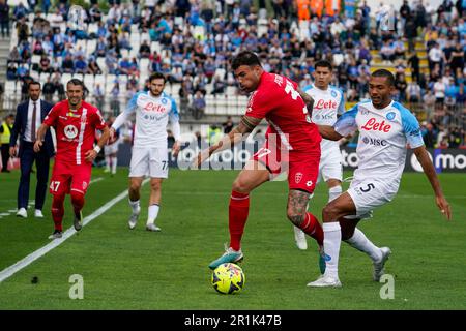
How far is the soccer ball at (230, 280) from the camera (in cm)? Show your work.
Endpoints: (211, 278), (245, 278)
Actual size ≈ 31.6 cm
Size in pixels = 245 - 211 = 34 px
Focal length ≈ 1070 px
Distance from the camera = focal length · actual size / size in pixels = 1070 · 31.6 / 34 = 994.5 cm
